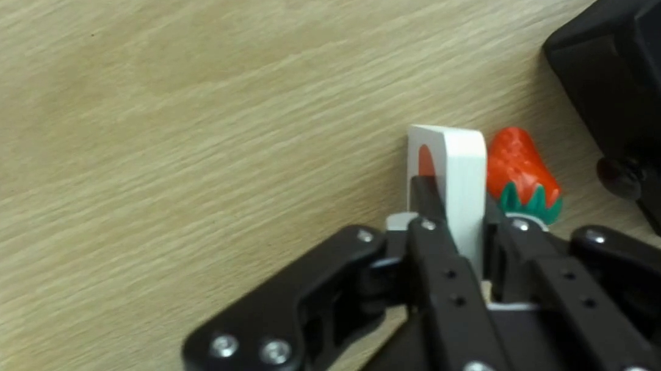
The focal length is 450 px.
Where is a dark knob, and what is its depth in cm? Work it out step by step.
Pixel: (621, 172)
Endpoints: (614, 194), (625, 158)
Size in the image = sqrt((625 - 614)^2 + (194 - 158)^2) = 38 px
True size: about 1.8 cm
Depth = focal length * true size / size in the image = 450 * 1.8 / 38 = 21.3 cm
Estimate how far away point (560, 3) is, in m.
0.23
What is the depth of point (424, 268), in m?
0.10
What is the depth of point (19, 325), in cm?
21.7
